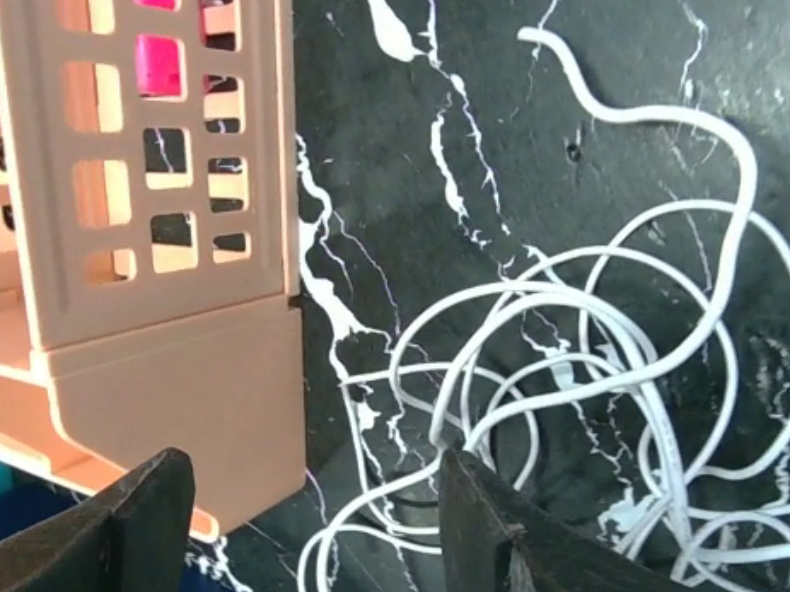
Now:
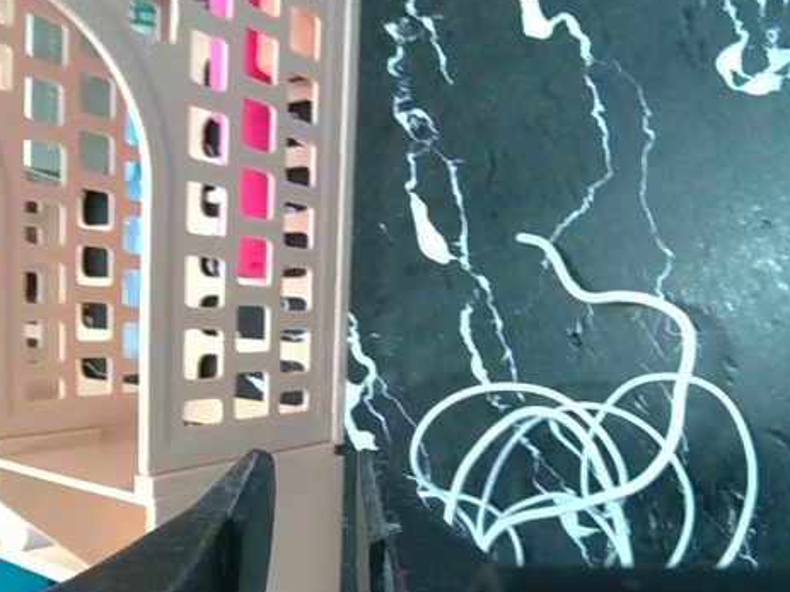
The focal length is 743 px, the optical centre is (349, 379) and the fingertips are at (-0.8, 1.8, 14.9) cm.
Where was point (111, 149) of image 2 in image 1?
out of view
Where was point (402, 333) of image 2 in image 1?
[360, 155]
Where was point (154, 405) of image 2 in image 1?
[39, 263]
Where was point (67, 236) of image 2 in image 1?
out of view
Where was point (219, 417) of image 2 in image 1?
[132, 272]
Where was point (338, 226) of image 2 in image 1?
[274, 19]
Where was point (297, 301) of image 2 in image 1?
[231, 122]
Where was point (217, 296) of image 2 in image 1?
[114, 116]
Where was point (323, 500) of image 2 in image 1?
[280, 360]
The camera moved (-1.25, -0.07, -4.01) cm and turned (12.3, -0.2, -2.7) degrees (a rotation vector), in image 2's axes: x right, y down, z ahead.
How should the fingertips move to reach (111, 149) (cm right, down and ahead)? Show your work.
Match in image 1: out of view, so can't triangulate
Depth: about 27.6 cm
Right of the camera = (x - centre x) * depth / focal length = (111 - 349) * 27.6 / 743 = -8.8 cm
Down from the camera = (y - centre y) * depth / focal length = (149 - 379) * 27.6 / 743 = -8.5 cm
From the fingertips = (right, down, depth) - fingertips = (-8.8, -8.5, 27.6) - (-0.8, 1.8, 14.9) = (-8.0, -10.3, 12.7) cm
Is that point where the fingertips would close? no
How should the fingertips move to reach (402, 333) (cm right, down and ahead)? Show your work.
Match in image 1: (360, 155)
Lens distortion: small
With the camera's turn undone = (360, 155) rotated by (-12.3, 0.2, 2.7) degrees = (369, 322)
Disparity in x = 369 - 402 = -33 px
Pixels from centre = 369 - 349 = 20 px
Depth = (focal length * move right - pixels from centre * move ahead) / disparity = (743 * (-1.25) - 20 * (-4.01)) / (-33) = (-928.75 - (-80.2)) / (-33) = -848.55 / (-33) = 25.7 cm
Right of the camera = (x - centre x) * depth / focal length = (402 - 349) * 25.7 / 743 = 1.8 cm
Down from the camera = (y - centre y) * depth / focal length = (333 - 379) * 25.7 / 743 = -1.6 cm
From the fingertips = (right, down, depth) - fingertips = (1.8, -1.6, 25.7) - (-0.8, 1.8, 14.9) = (2.6, -3.4, 10.8) cm
Is that point where the fingertips would close? no
